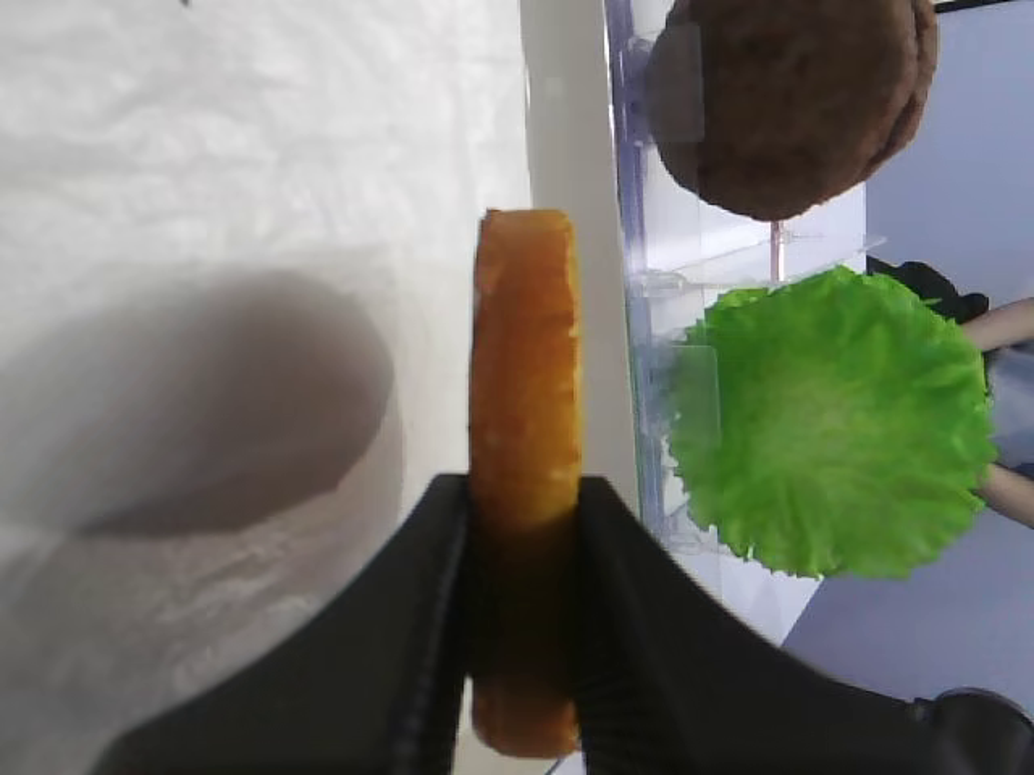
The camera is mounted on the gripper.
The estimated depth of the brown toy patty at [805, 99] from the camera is 25.4 centimetres.
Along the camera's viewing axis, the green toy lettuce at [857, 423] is 29.3 centimetres out.
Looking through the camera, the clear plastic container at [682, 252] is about 32.7 centimetres away.
